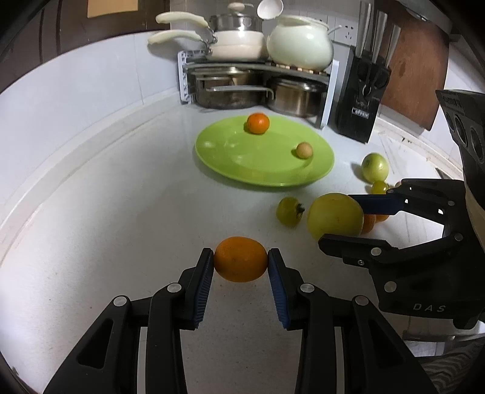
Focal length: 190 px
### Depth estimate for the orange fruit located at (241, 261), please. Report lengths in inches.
About 4.3 in from the camera.

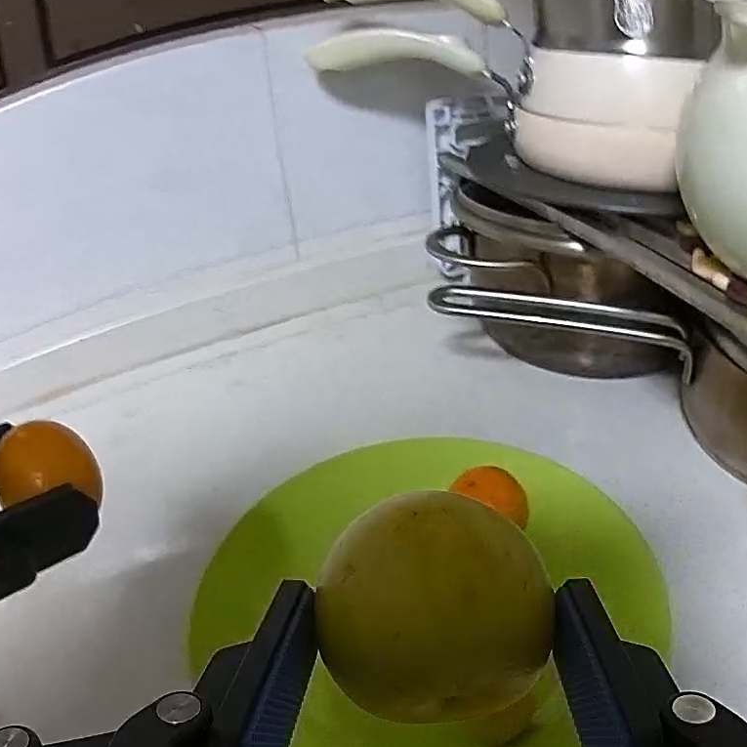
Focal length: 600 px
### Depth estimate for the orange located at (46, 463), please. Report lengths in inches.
About 5.1 in from the camera.

